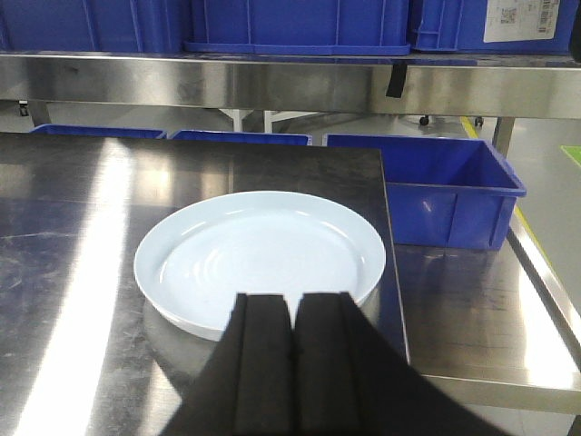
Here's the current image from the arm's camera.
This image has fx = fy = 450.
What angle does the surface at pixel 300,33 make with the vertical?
Roughly 3 deg.
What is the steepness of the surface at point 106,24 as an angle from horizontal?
Roughly 88 deg.
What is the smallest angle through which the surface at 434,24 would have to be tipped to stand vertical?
Roughly 7 deg.
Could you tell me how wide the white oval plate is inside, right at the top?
Roughly 16.8 centimetres.
